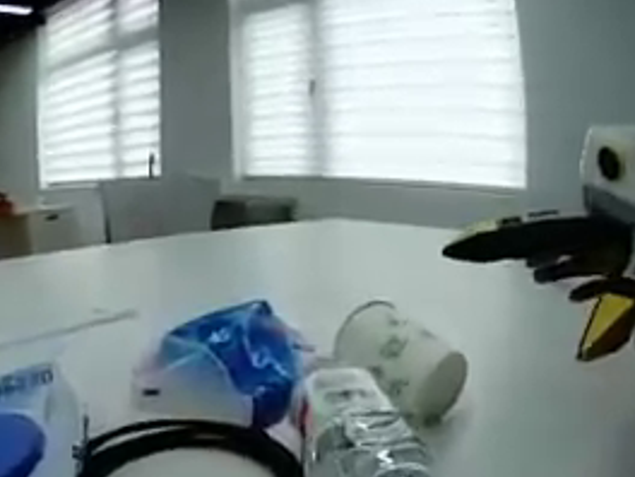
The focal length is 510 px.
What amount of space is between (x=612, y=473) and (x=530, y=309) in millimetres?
437

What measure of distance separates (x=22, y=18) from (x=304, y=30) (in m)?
3.386

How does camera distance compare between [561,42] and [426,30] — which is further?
[426,30]

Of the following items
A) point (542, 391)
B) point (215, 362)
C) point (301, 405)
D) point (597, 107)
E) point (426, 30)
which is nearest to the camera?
point (301, 405)

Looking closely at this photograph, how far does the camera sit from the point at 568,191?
2.126 metres

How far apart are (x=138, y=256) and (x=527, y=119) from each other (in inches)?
74.80

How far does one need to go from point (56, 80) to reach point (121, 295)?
14.008 feet

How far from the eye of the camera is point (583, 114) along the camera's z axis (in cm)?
205.1

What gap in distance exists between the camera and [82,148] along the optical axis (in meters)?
3.915

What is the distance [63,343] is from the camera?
45.9cm

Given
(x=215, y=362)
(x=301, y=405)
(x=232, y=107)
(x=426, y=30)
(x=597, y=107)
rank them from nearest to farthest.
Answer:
1. (x=301, y=405)
2. (x=215, y=362)
3. (x=597, y=107)
4. (x=426, y=30)
5. (x=232, y=107)

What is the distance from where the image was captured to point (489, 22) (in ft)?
7.324

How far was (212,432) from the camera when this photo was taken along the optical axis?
28.7 centimetres

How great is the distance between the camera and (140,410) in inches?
13.07

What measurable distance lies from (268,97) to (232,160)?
44.4cm

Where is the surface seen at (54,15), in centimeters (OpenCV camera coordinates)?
(-234.9, -222.5, 405.1)

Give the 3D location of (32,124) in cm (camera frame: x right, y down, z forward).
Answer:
(-265.7, -118.4, 425.0)

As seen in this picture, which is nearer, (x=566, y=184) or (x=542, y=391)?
(x=542, y=391)

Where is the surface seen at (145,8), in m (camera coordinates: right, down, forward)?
(-1.189, -1.773, 3.406)

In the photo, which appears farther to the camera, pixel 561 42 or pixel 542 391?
pixel 561 42

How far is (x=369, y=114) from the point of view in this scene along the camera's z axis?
2.595m

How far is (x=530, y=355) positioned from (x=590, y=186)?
0.217m

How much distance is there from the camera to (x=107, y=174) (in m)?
3.763
